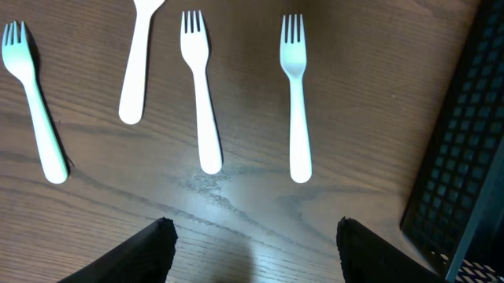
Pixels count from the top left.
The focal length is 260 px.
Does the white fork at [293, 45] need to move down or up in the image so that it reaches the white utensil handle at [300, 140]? down
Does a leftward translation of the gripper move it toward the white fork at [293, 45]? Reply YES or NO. NO
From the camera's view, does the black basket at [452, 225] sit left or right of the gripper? right
